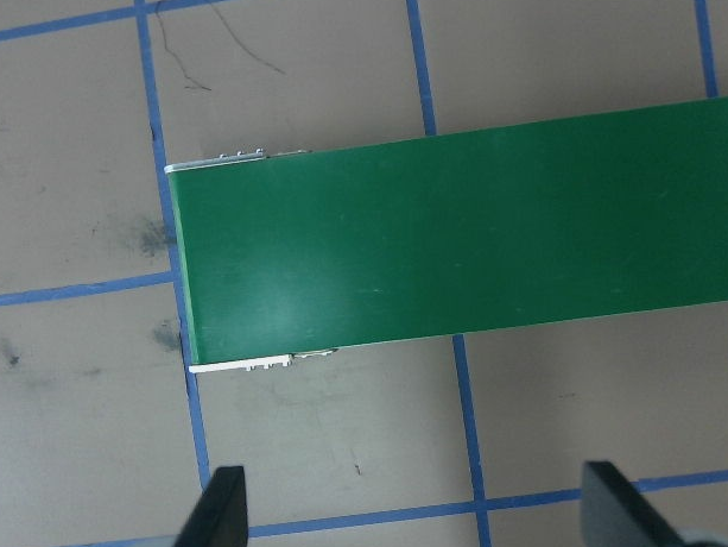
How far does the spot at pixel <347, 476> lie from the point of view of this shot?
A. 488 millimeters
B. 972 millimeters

A

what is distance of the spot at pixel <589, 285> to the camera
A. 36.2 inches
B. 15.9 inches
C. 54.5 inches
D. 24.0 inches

B

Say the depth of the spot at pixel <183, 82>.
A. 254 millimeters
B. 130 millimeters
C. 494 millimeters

C

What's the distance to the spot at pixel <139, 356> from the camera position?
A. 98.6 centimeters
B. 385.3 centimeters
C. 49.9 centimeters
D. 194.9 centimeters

C

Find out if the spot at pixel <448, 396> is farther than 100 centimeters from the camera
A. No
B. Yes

A

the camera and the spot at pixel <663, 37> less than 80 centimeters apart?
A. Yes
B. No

A

